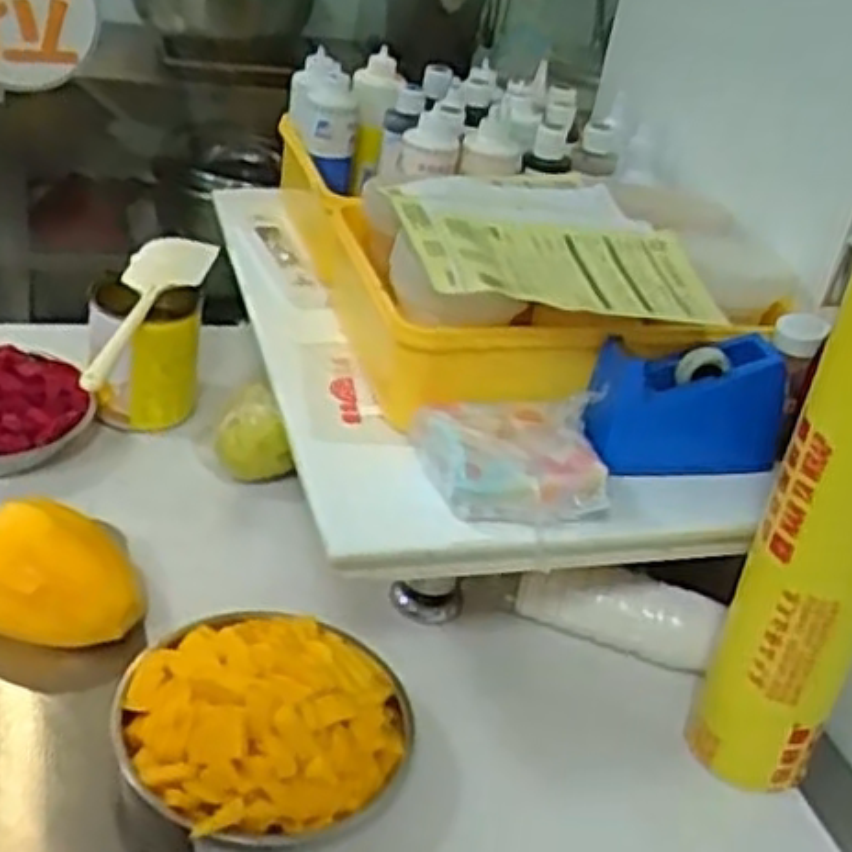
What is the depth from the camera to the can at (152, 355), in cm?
103.0
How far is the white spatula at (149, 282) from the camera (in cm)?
102.9
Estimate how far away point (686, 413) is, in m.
0.784
